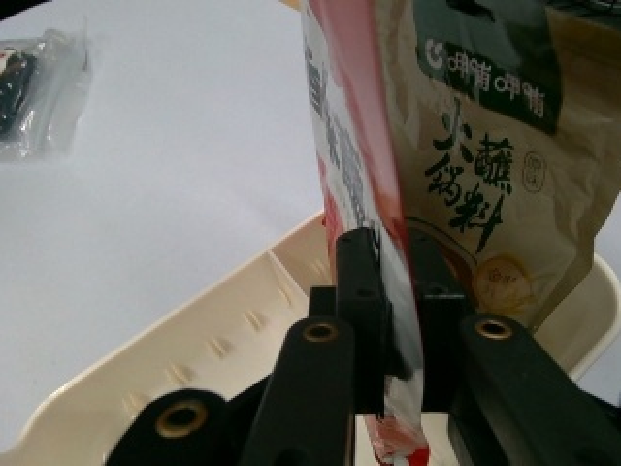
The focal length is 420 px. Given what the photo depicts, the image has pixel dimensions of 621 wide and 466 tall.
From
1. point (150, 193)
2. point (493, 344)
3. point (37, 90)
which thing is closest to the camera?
point (493, 344)

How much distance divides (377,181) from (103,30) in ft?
1.777

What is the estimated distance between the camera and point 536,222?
6.00 inches

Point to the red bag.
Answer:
[352,146]

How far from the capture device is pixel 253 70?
414 millimetres

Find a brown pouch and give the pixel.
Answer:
[507,146]

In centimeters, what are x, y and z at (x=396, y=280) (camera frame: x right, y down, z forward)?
(1.5, 0.8, 7.4)

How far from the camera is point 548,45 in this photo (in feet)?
0.334

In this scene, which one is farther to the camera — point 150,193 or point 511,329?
point 150,193

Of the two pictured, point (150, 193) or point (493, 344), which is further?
point (150, 193)

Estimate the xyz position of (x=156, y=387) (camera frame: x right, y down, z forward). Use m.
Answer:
(-0.083, 0.084, 0.236)

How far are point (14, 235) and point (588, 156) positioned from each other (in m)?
0.381

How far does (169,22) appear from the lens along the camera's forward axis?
0.491 meters

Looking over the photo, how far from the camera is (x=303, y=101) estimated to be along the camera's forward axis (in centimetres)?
37.5

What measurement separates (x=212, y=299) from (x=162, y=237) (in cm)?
11.1

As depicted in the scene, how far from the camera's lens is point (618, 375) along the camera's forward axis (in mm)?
215

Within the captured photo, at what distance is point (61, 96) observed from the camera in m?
0.426

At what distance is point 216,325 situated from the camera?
23.6 cm
